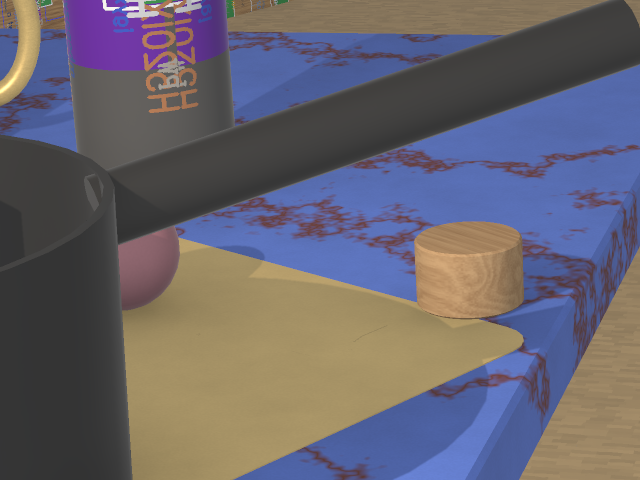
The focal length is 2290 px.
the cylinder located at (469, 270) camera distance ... 790 millimetres
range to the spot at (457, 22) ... 4913 millimetres
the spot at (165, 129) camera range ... 914 millimetres
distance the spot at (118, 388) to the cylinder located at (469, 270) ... 187 millimetres
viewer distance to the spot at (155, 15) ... 899 millimetres
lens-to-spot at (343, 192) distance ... 949 millimetres
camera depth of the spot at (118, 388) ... 641 millimetres
